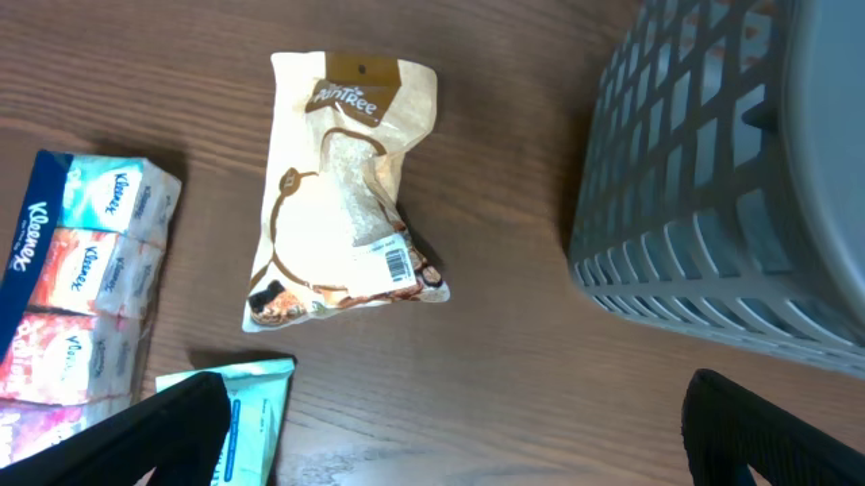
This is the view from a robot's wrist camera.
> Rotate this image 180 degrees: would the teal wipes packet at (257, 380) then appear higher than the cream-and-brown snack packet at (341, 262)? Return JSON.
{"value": "yes"}
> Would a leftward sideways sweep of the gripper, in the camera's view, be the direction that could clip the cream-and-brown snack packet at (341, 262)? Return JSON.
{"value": "yes"}
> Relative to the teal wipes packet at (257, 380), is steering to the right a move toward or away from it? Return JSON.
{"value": "away from"}
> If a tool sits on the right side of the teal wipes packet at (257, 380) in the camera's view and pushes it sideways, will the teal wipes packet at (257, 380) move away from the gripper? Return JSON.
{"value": "yes"}
